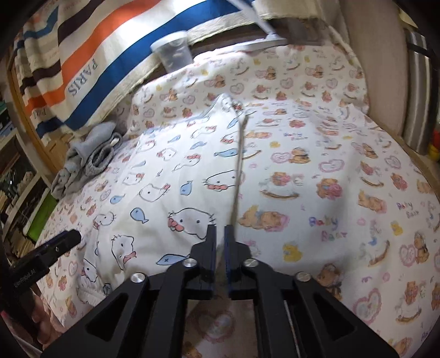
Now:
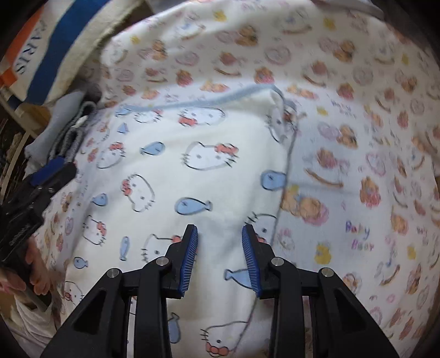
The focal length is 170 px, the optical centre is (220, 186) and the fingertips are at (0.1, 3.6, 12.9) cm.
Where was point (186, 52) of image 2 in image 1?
[188, 95]
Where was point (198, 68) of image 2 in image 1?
[195, 105]
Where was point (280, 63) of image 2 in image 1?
[239, 92]
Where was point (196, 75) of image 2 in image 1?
[194, 110]
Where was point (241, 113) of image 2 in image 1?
[216, 113]
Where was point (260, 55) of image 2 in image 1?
[228, 91]
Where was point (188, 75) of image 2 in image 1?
[189, 111]
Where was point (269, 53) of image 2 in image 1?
[232, 88]
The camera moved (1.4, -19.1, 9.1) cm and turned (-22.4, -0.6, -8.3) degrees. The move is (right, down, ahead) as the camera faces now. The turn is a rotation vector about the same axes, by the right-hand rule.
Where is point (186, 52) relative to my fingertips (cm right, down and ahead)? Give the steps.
Same point in image 1: (188, 95)
Lens distortion: too large to triangulate
Depth ≈ 18.6 cm
Right of the camera ≈ -4.9 cm
Down from the camera ≈ -19.3 cm
Offset = (right, down, depth) − fingertips = (-4.9, -19.3, 18.6) − (0.1, 3.6, 12.9) = (-5.0, -22.9, 5.7) cm
Is that point where the fingertips would close? no
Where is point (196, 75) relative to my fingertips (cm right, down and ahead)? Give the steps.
Same point in image 1: (194, 110)
Lens distortion: too large to triangulate
Depth ≈ 23.1 cm
Right of the camera ≈ -3.9 cm
Down from the camera ≈ -18.0 cm
Offset = (right, down, depth) − fingertips = (-3.9, -18.0, 23.1) − (0.1, 3.6, 12.9) = (-4.0, -21.6, 10.2) cm
Is that point where the fingertips would close? no
